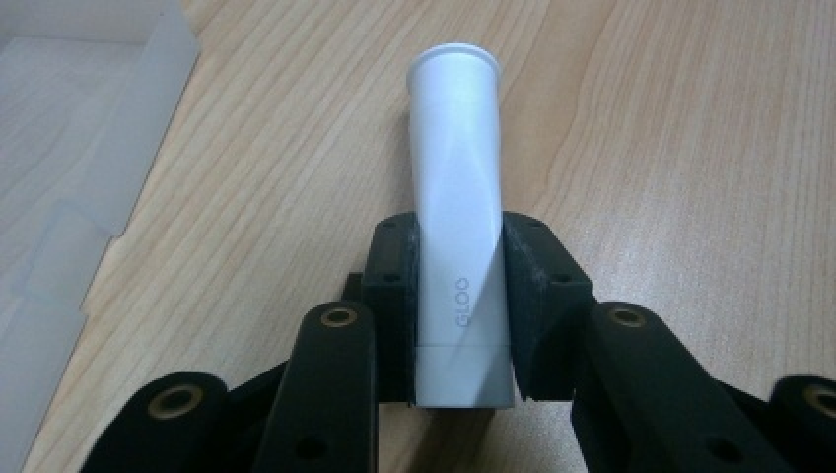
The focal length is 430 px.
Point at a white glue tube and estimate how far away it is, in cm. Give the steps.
Position in the image: (458, 207)
Endpoints: (419, 226), (502, 225)
Apparent span = sqrt((502 - 419)^2 + (226 - 225)^2) = 83 px
Actual span: about 1.8 cm
Distance = focal length * actual span / apparent span = 430 * 1.8 / 83 = 9.3 cm
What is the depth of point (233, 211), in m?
0.12
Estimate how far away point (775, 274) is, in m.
0.11
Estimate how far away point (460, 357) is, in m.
0.08
